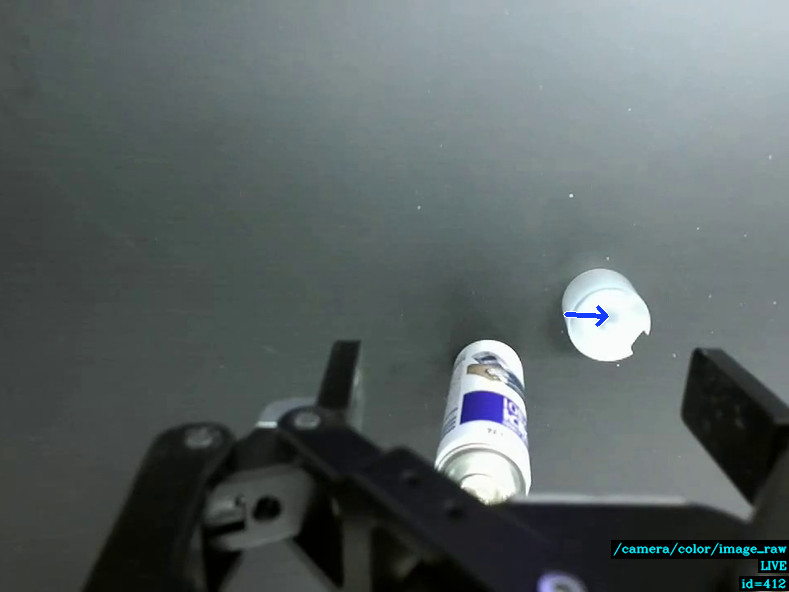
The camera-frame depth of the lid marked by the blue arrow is forty-five centimetres.
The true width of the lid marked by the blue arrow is six centimetres.
